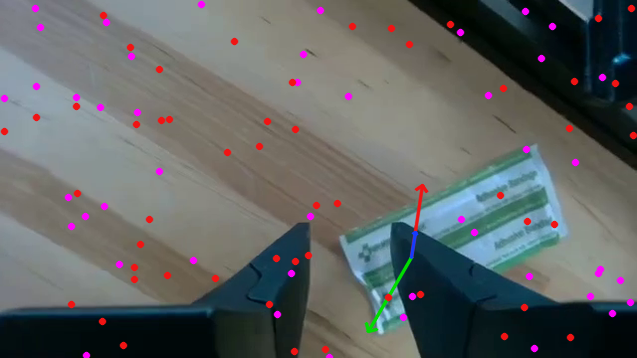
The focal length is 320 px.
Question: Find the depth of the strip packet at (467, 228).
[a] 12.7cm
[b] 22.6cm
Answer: a

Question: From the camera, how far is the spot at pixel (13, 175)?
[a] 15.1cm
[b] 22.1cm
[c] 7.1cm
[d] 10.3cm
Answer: d

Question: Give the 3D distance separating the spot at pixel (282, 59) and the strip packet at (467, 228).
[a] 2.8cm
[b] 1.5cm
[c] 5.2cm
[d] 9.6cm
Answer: d

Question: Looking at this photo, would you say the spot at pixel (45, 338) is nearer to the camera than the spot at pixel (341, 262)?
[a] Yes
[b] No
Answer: a

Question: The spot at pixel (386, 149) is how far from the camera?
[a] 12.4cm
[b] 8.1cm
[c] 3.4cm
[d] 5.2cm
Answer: a

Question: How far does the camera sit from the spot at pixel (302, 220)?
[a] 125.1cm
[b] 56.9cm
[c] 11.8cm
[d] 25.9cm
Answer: c

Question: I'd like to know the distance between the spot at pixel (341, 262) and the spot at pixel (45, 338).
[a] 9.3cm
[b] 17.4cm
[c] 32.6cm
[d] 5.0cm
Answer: a

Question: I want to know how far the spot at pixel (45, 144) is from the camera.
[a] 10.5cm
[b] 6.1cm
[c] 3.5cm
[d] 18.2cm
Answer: a

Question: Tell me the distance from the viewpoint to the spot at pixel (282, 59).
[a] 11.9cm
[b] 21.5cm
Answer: a

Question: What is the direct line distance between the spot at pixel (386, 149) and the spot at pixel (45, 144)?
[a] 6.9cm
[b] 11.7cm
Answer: b

